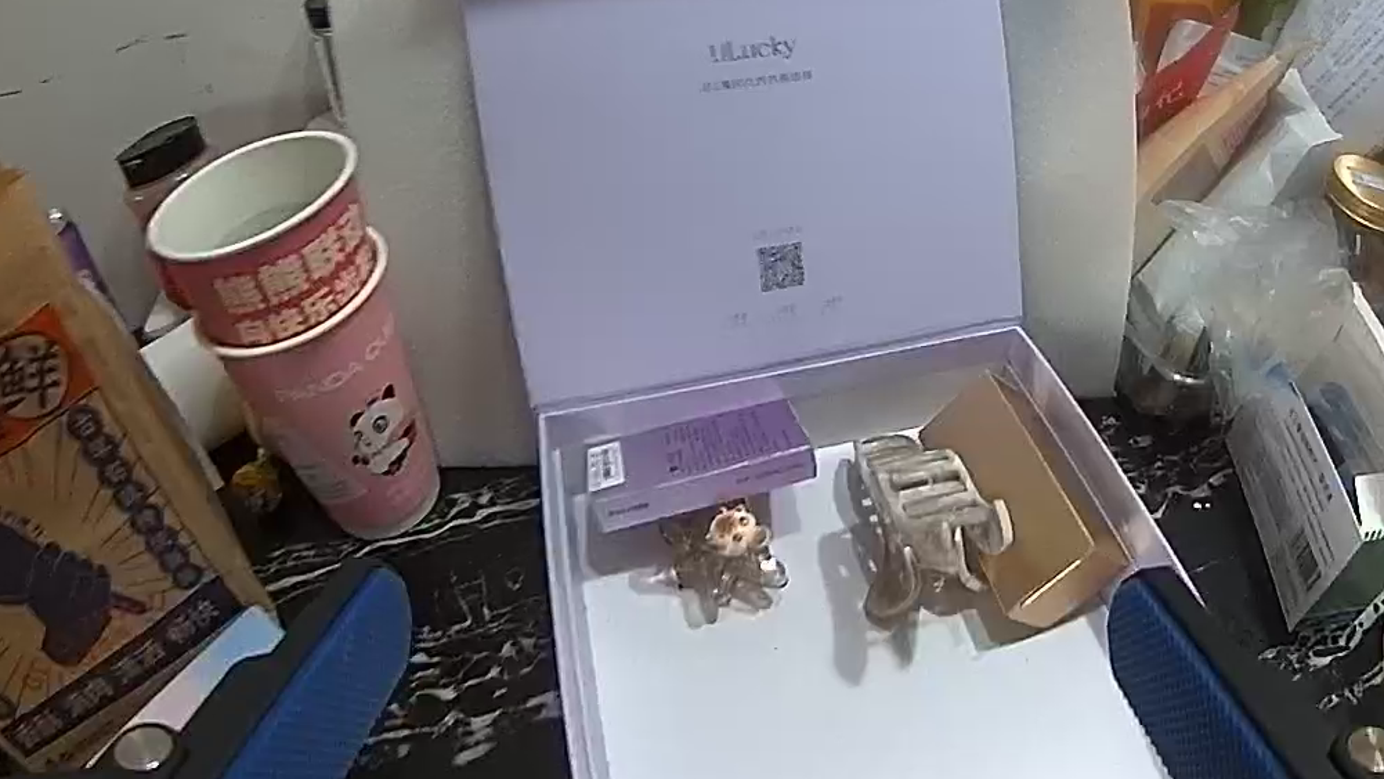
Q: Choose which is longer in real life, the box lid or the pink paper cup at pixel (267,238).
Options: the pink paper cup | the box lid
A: the box lid
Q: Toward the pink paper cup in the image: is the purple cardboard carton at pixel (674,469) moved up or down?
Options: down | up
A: up
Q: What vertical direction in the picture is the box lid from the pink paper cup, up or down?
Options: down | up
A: up
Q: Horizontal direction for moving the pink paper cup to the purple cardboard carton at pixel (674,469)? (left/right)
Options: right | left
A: right
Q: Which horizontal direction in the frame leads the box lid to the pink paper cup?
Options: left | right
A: left
